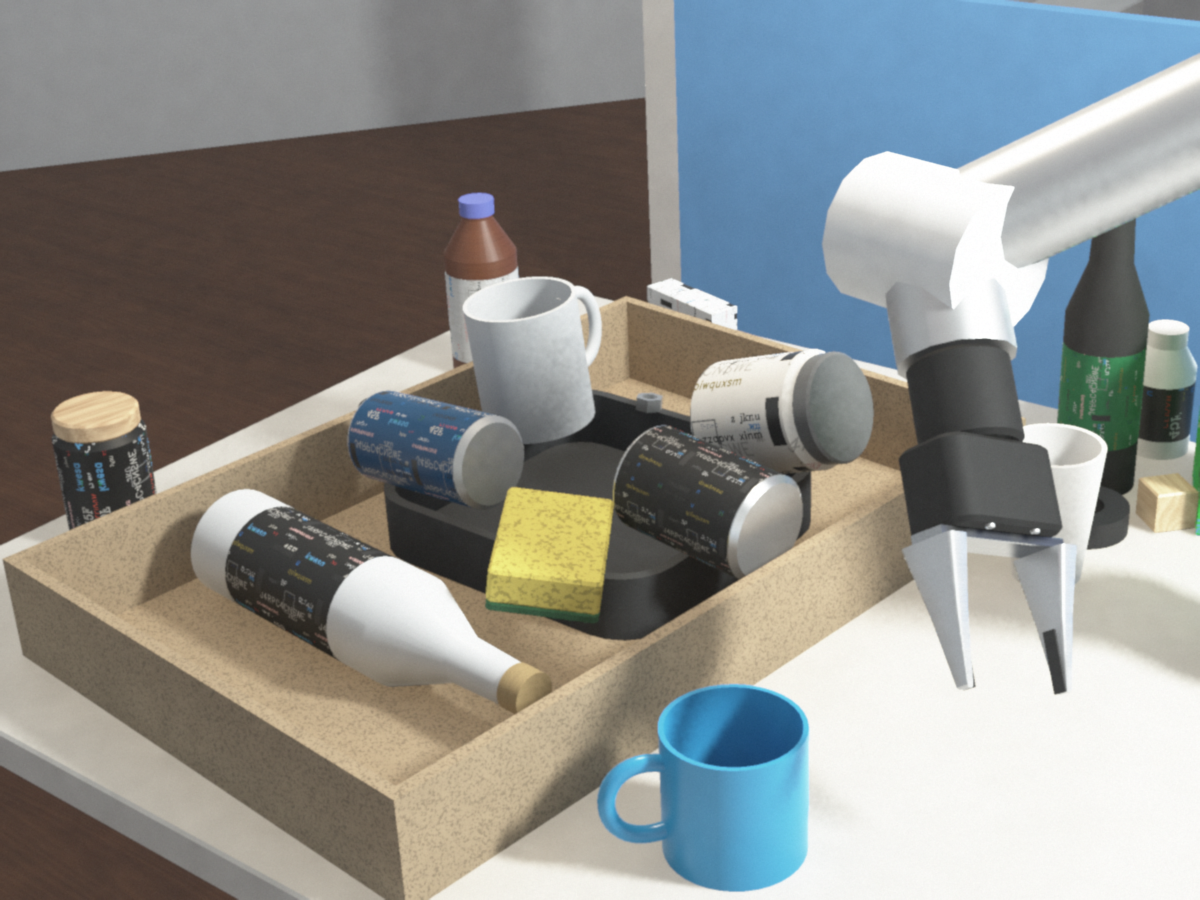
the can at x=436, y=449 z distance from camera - 4 ft
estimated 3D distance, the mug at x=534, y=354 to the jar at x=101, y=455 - 1 ft
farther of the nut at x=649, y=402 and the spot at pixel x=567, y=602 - the nut at x=649, y=402
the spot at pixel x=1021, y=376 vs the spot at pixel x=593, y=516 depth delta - 2 ft
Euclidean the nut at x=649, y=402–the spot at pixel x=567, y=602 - 1 ft
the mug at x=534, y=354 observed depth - 4 ft
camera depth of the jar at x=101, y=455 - 4 ft
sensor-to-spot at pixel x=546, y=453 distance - 5 ft
